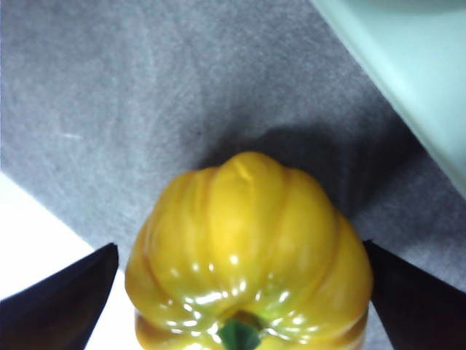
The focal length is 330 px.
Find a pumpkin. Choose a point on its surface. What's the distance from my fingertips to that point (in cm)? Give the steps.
Where the fingertips would meet: at (241, 252), depth ≈ 12.3 cm
Pumpkin: at (247, 247), depth ≈ 8.6 cm
Ahead = object depth - fingertip depth = 8.6 - 12.3 = -3.7 cm
Right of the fingertips ≈ 0.1 cm
Down from the fingertips ≈ -1.0 cm
Straight-line distance = √(ahead² + right² + down²) = √((-3.7)² + 0.1² + (-1.0)²) = 3.8 cm
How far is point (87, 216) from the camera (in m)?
0.158
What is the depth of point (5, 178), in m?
0.157
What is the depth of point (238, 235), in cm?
8.7
